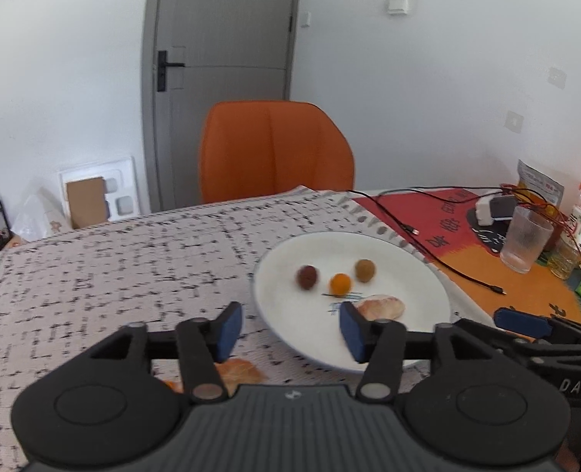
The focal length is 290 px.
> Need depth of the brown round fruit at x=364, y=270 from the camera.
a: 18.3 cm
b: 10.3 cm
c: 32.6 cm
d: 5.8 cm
c
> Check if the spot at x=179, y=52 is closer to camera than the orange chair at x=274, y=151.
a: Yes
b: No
b
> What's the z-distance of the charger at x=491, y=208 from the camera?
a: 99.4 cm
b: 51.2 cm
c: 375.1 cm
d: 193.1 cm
b
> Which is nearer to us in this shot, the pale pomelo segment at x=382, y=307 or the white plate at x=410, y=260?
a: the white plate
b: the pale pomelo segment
b
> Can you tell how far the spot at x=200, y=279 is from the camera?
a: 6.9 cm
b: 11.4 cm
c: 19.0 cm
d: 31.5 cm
d
